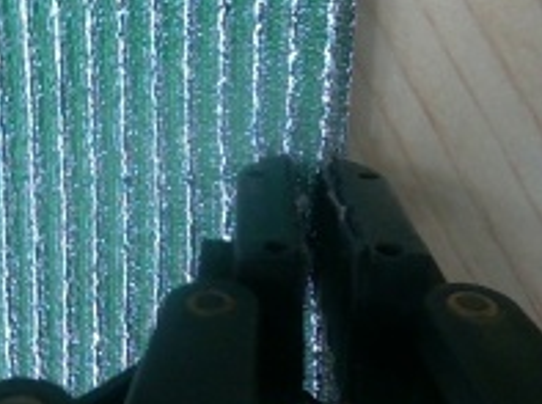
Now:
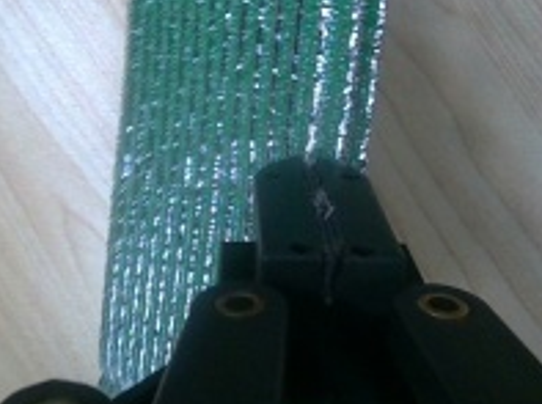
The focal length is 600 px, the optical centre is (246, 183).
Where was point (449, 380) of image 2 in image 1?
on the gripper
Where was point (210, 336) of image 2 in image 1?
on the gripper
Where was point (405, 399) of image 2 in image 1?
on the gripper
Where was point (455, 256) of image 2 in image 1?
out of view
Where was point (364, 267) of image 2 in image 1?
on the gripper
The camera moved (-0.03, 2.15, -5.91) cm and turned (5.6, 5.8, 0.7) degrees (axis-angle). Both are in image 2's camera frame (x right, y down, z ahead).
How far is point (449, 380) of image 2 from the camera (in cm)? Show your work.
Match in image 1: it moves with the camera, so can't triangulate
Depth by eye ≈ 6.0 cm
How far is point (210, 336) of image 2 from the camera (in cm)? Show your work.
Match in image 1: it moves with the camera, so can't triangulate
Depth by eye ≈ 6.7 cm
